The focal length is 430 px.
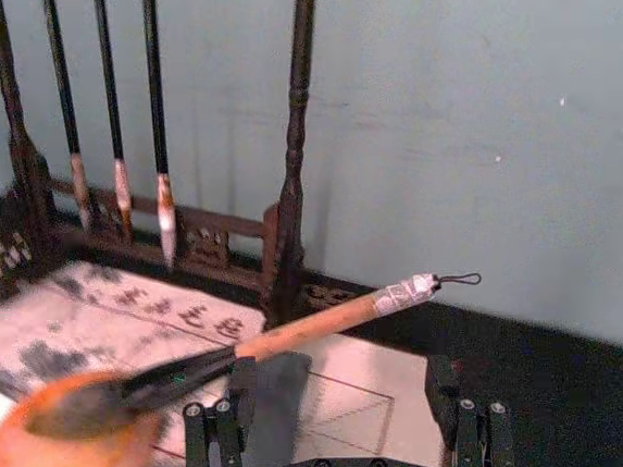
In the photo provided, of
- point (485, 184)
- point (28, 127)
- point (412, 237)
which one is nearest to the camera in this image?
point (485, 184)

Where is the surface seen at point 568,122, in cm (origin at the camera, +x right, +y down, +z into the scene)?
(20.5, -8.9, 33.4)

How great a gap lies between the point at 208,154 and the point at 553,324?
0.39 m

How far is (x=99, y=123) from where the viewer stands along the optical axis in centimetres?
49.4

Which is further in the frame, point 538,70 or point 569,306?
point 569,306

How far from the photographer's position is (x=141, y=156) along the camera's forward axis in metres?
0.49

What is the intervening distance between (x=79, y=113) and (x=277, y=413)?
435 millimetres

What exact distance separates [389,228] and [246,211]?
0.522 ft

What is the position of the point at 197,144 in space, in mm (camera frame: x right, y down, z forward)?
(-122, -96, 461)

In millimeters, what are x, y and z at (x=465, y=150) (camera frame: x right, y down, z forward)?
(135, -72, 370)

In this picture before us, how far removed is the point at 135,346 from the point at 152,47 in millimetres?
226

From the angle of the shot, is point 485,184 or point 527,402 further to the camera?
point 485,184

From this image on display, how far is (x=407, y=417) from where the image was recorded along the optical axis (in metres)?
0.30

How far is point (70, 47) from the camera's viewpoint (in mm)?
464

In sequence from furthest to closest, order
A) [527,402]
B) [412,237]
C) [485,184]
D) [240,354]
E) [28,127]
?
[28,127] > [412,237] > [485,184] > [527,402] > [240,354]

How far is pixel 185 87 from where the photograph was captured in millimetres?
437

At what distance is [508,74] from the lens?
33.4cm

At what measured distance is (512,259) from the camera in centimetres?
39.6

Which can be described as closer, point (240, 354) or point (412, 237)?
point (240, 354)

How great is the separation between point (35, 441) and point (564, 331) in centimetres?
43.3

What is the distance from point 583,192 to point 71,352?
0.44 m

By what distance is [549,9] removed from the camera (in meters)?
0.31

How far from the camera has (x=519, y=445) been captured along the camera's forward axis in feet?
0.95
